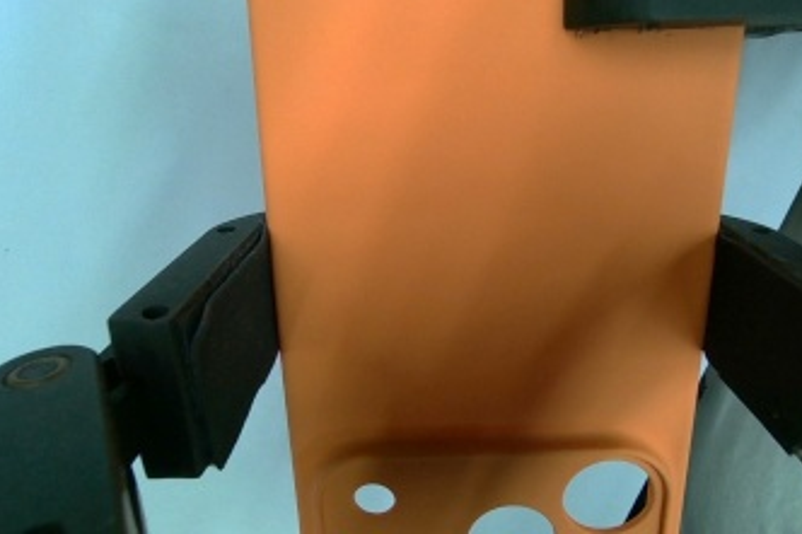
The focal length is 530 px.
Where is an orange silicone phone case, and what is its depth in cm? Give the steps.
Location: (494, 146)
Edge pixels: (274, 244), (711, 244)
Size in pixels = 711 - 274 = 437 px
Physical size ≈ 7.1 cm
Distance = focal length · physical size / size in pixels = 530 · 7.1 / 437 = 8.6 cm
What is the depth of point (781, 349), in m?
0.073
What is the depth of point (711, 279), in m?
0.087
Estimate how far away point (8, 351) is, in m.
0.147
